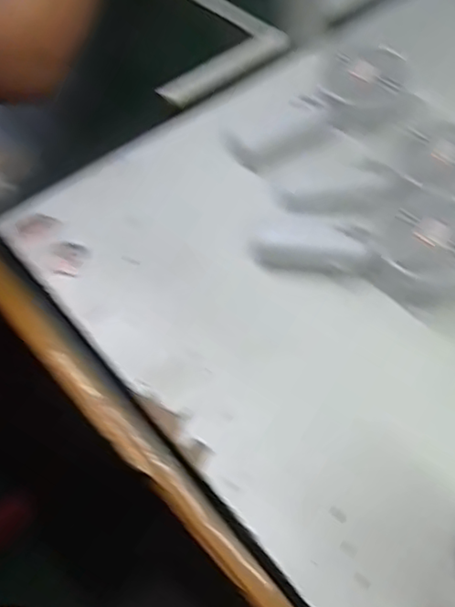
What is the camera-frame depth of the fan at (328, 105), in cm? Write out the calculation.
Edge pixels: (227, 137), (406, 69)
Real size across the line of sight ≈ 18.4 cm
Size in the image = sqrt((406 - 227)^2 + (137 - 69)^2) = 191 px
Focal length ≈ 650 px
Distance from the camera = focal length * real size / size in the image = 650 * 18.4 / 191 = 62.6 cm
